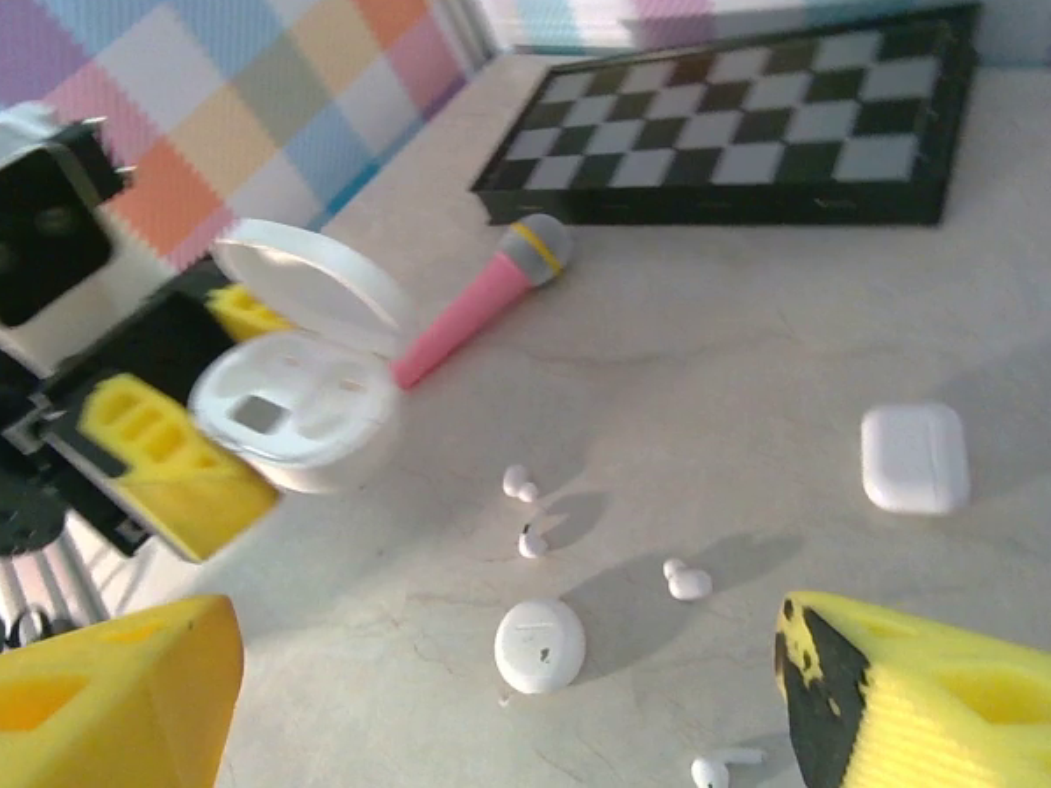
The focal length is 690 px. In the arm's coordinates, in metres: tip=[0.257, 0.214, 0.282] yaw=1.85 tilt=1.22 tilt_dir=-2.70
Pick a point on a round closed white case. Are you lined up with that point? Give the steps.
Round closed white case: at (539, 643)
Spot straight below the gripper: below the picture
Offset right in the picture ≈ -0.090 m
Offset up in the picture ≈ 0.095 m
Picture right, in the arm's axes = (cos(yaw), sin(yaw)) = (cos(1.85), sin(1.85)) = (-0.276, 0.961)
Picture up, in the arm's axes = (-sin(yaw), cos(yaw)) = (-0.961, -0.276)
Move = offset right * picture right + offset up * picture up = -0.090 * (-0.276, 0.961) + 0.095 * (-0.961, -0.276) = (-0.066, -0.113) m
New position = tip + move = (0.257, 0.214) + (-0.066, -0.113) = (0.191, 0.101) m
Length of the move = sqrt((-0.066)^2 + (-0.113)^2) = 0.131 m
Lined up (within 0.02 m)? 0.131 >= 0.02, so no
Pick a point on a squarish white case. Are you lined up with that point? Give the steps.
Squarish white case: at (913, 457)
Spot straight below the gripper: below the picture
Offset right in the picture ≈ 0.108 m
Offset up in the picture ≈ 0.153 m
Picture right, in the arm's axes = (cos(yaw), sin(yaw)) = (cos(1.85), sin(1.85)) = (-0.276, 0.961)
Picture up, in the arm's axes = (-sin(yaw), cos(yaw)) = (-0.961, -0.276)
Move = offset right * picture right + offset up * picture up = 0.108 * (-0.276, 0.961) + 0.153 * (-0.961, -0.276) = (-0.177, 0.062) m
New position = tip + move = (0.257, 0.214) + (-0.177, 0.062) = (0.080, 0.276) m
Length of the move = sqrt((-0.177)^2 + 0.062^2) = 0.188 m
Lined up (within 0.02 m)? 0.188 >= 0.02, so no
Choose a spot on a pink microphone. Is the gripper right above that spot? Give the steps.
Pink microphone: at (479, 302)
Spot straight below the gripper: below the picture
Offset right in the picture ≈ -0.124 m
Offset up in the picture ≈ 0.356 m
Picture right, in the arm's axes = (cos(yaw), sin(yaw)) = (cos(1.85), sin(1.85)) = (-0.276, 0.961)
Picture up, in the arm's axes = (-sin(yaw), cos(yaw)) = (-0.961, -0.276)
Move = offset right * picture right + offset up * picture up = -0.124 * (-0.276, 0.961) + 0.356 * (-0.961, -0.276) = (-0.308, -0.217) m
New position = tip + move = (0.257, 0.214) + (-0.308, -0.217) = (-0.051, -0.003) m
Length of the move = sqrt((-0.308)^2 + (-0.217)^2) = 0.377 m
Lined up (within 0.02 m)? 0.377 >= 0.02, so no
